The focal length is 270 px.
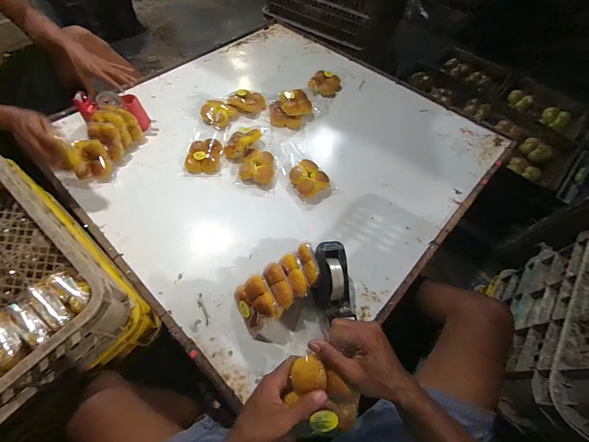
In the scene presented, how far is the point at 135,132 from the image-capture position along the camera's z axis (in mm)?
885

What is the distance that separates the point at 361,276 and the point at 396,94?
748 millimetres

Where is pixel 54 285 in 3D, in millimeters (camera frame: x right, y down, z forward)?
(-389, 104, 435)

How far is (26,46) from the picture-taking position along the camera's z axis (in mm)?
904

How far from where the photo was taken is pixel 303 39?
1303 mm

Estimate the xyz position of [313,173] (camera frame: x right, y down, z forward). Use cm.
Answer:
(5.6, -14.5, 83.3)

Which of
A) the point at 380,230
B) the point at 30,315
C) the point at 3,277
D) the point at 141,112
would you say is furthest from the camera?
the point at 141,112

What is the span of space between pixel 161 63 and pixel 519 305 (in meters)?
1.983

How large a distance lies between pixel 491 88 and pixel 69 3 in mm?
2383

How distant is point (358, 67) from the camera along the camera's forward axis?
3.715ft

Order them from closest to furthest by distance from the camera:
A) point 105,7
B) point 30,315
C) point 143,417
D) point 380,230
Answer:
point 30,315
point 143,417
point 380,230
point 105,7

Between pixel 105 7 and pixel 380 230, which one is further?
pixel 105 7

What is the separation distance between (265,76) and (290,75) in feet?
0.348

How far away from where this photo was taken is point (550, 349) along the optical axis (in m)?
0.433

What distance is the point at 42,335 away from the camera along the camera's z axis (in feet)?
1.332

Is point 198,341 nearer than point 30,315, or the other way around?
point 30,315

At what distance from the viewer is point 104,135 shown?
81.3cm

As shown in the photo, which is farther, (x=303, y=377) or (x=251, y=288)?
(x=251, y=288)

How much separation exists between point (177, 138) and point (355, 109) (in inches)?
26.23

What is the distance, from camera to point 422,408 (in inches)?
13.90

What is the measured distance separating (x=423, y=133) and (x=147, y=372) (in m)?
1.116

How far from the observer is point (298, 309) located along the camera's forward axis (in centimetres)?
66.9

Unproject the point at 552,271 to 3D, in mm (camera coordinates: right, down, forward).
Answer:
(523, 103, 563)
